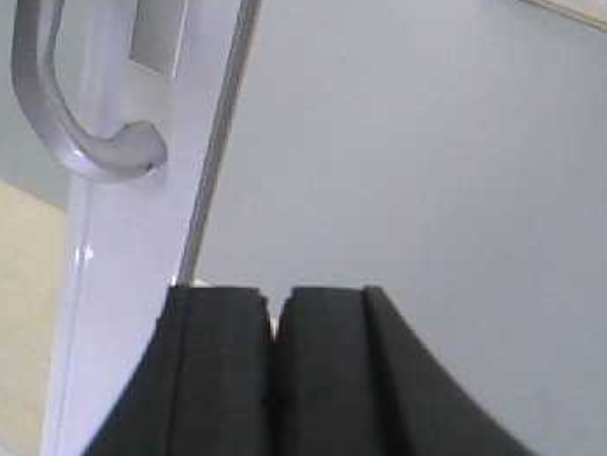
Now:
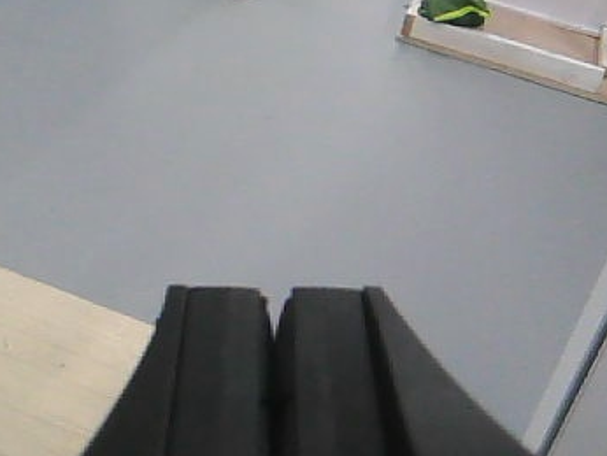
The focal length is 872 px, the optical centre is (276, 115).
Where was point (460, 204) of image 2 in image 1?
[542, 175]
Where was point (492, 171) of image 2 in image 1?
[579, 140]
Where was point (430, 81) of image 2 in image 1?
[519, 34]
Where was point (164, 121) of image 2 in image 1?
hidden
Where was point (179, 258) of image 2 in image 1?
[238, 212]
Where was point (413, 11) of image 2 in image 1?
out of view
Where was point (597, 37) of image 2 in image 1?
out of view
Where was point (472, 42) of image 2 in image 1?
out of view
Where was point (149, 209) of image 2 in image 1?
hidden
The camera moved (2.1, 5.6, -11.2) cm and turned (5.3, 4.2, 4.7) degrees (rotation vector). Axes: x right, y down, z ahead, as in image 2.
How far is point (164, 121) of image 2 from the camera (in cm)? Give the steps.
In image 1: hidden, so can't triangulate
Estimated depth ~ 200.5 cm
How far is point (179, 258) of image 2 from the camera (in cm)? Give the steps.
In image 1: (238, 212)
Lens distortion: small
Corrected for the turn = (238, 212) rotated by (-5.3, -4.2, -4.7) degrees = (184, 301)
Parallax in y = 301 - 258 = 43 px
Pixels from centre = 301 - 115 = 186 px
Depth = (focal length * move down - pixels from centre * move ahead) / parallax = (872 * 5.6 - 186 * (-11.2)) / 43 = (4883.2 - (-2083.2)) / 43 = 6966.4 / 43 = 162.0 cm
